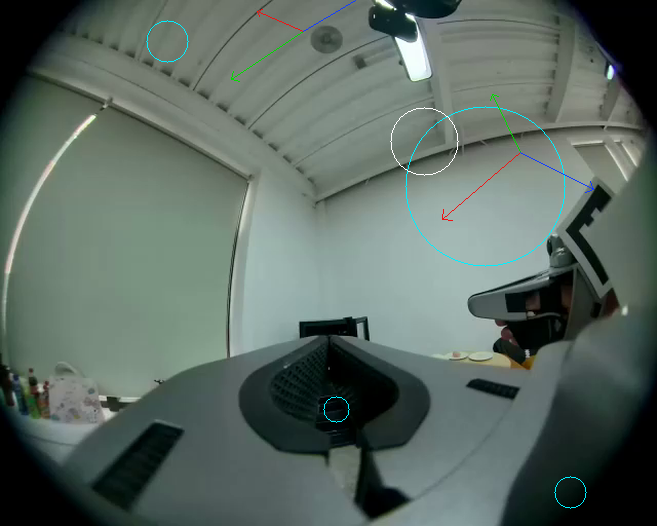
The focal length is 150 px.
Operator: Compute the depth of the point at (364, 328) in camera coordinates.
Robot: 1.41m.
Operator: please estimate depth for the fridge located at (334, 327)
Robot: 1.20m.
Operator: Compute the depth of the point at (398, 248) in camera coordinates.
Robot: 1.69m.
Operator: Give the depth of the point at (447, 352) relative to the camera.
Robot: 1.17m.
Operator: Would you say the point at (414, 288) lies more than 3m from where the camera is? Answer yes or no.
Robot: No.
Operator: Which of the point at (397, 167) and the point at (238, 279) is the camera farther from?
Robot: The point at (397, 167).
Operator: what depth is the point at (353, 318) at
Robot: 1.16m.
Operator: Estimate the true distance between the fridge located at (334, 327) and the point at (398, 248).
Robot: 1.14m.
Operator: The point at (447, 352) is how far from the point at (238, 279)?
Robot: 2.07m.
